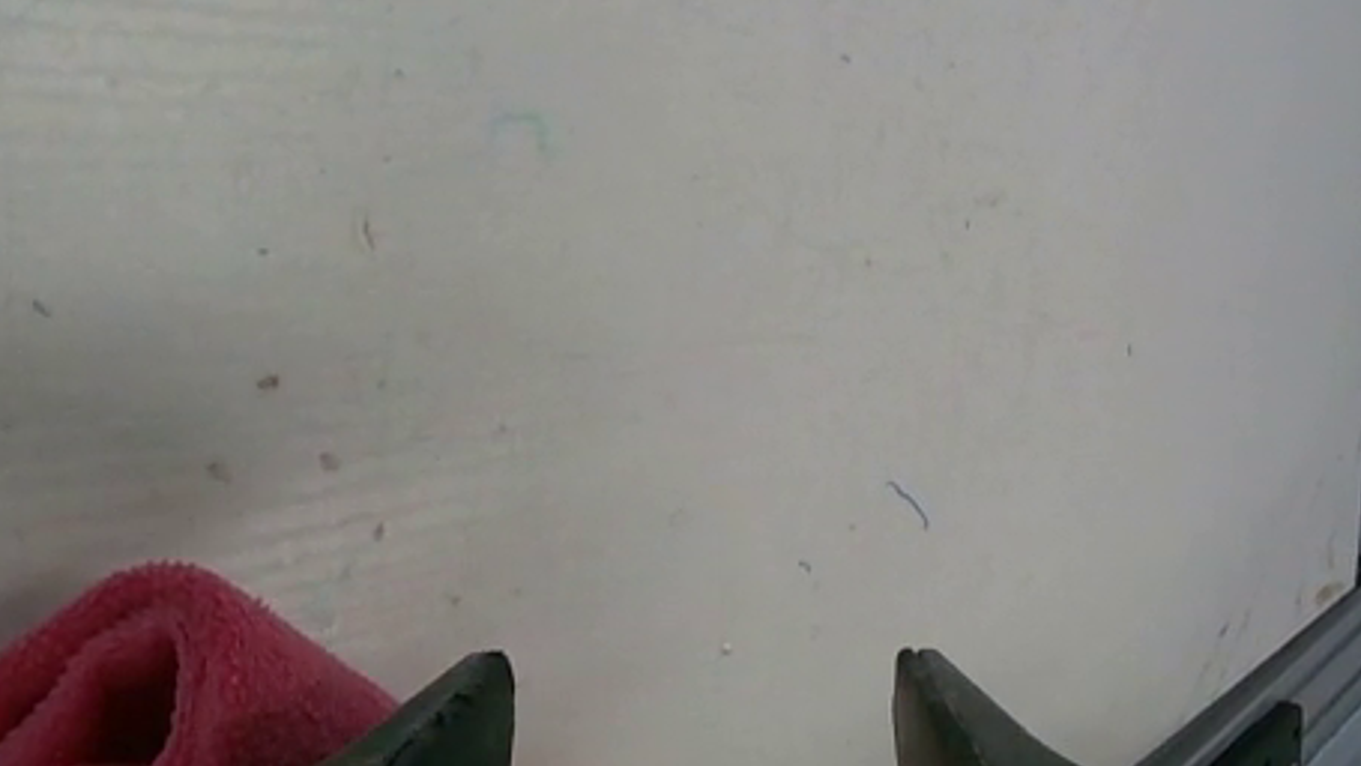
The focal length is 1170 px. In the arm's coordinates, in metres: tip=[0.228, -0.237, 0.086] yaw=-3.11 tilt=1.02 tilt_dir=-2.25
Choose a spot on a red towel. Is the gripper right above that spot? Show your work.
Red towel: pixel (142, 698)
Going straight down, the gripper lands at: (388, 566)
Error right in the image: about -0.050 m
Error up in the image: about -0.004 m
Image right, in the arm's axes = (cos(yaw), sin(yaw)) = (cos(-3.11), sin(-3.11)) = (-1.000, -0.032)
Image up, in the arm's axes = (-sin(yaw), cos(yaw)) = (0.032, -1.000)
Move = error right * image right + error up * image up = -0.050 * (-1.000, -0.032) + (-0.004) * (0.032, -1.000) = (0.050, 0.006) m
Goal = tip + move = (0.228, -0.237) + (0.050, 0.006) = (0.278, -0.231) m
Distance to move = sqrt(0.050^2 + 0.006^2) = 0.050 m
Lined up (within 0.02 m)? 0.050 >= 0.02, so no
